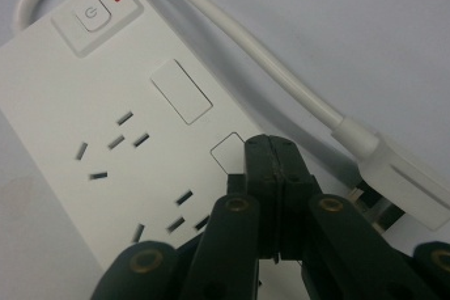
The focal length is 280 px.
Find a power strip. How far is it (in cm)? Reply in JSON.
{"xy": [132, 126], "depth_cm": 12.0}
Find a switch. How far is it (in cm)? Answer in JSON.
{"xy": [92, 12], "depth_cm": 13.0}
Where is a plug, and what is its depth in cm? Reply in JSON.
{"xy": [394, 172], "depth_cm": 9.9}
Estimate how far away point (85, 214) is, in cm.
11.5
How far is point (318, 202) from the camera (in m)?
0.072
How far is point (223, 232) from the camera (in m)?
0.063
